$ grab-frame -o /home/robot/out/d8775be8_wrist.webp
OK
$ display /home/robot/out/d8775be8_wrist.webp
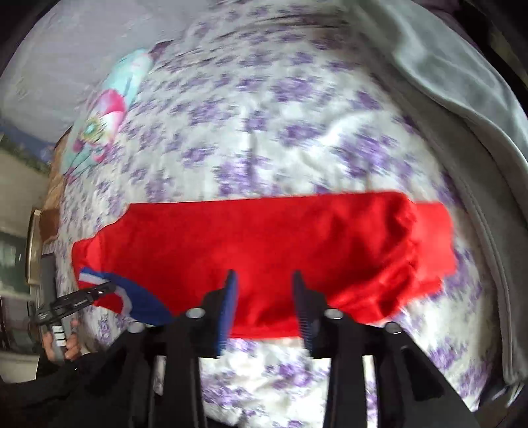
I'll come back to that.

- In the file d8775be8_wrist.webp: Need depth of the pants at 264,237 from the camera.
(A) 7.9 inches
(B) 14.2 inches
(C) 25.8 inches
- (A) 7.9 inches
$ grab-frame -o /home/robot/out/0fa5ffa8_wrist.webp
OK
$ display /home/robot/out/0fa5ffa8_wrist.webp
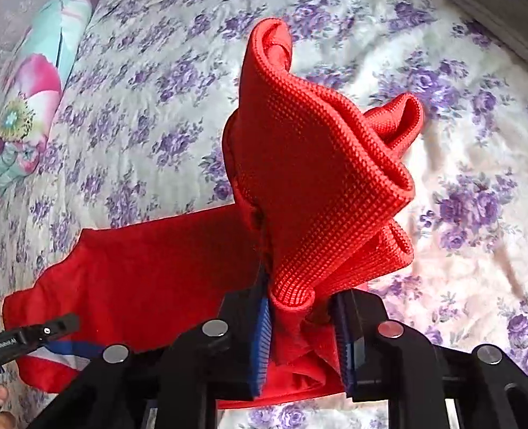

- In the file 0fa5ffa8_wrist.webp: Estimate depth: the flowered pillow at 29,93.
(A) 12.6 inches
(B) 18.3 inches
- (B) 18.3 inches
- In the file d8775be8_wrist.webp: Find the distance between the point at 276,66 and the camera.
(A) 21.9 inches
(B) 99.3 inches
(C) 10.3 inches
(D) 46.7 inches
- (C) 10.3 inches
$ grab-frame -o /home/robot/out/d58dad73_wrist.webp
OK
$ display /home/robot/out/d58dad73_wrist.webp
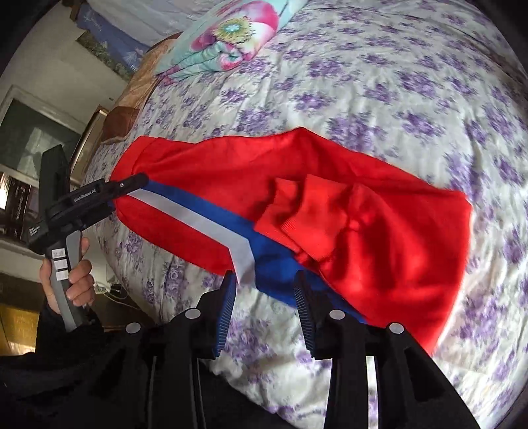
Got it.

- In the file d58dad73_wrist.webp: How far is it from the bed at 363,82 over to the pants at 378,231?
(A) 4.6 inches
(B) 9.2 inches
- (B) 9.2 inches
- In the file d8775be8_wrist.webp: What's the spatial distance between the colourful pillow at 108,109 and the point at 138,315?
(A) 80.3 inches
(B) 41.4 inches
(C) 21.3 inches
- (C) 21.3 inches
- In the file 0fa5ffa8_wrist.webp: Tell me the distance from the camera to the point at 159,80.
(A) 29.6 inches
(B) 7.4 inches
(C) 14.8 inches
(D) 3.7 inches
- (C) 14.8 inches
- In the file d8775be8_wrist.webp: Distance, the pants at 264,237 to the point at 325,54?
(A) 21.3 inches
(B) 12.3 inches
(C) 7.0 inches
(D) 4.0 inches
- (B) 12.3 inches
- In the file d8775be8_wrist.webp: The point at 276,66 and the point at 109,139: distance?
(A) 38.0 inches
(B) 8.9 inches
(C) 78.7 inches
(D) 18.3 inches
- (D) 18.3 inches
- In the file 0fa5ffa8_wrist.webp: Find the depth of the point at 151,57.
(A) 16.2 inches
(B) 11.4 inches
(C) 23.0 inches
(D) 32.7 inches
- (A) 16.2 inches
